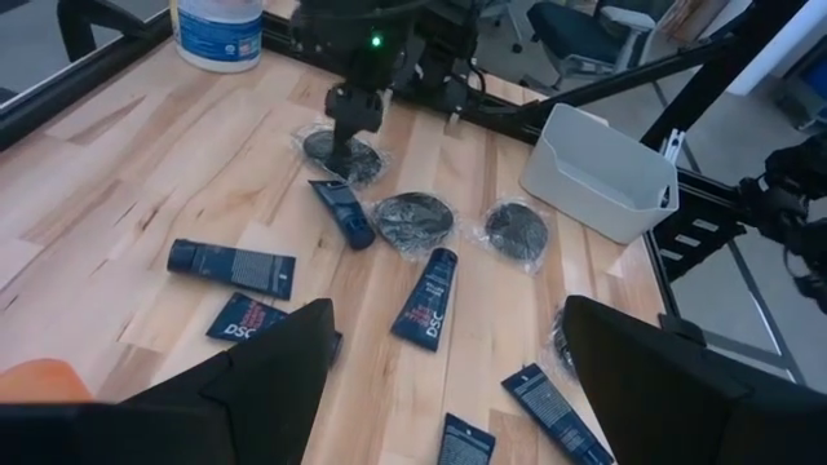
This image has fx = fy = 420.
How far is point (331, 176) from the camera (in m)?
0.49
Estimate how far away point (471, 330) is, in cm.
41.4
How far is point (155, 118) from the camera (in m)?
0.47
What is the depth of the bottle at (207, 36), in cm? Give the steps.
Physical size ≈ 10.3 cm
Edges: (175, 36), (260, 36)
Size in pixels = 260 − 175 = 85 px
Distance = focal length × physical size ÷ size in pixels = 420 × 10.3 ÷ 85 = 50.9 cm
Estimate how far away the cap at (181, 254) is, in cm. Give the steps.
Physical size ≈ 2.6 cm
Edges: (176, 271), (186, 241)
Size in pixels = √((186 − 176)² + (271 − 241)²) = 32 px
Distance = focal length × physical size ÷ size in pixels = 420 × 2.6 ÷ 32 = 34.1 cm
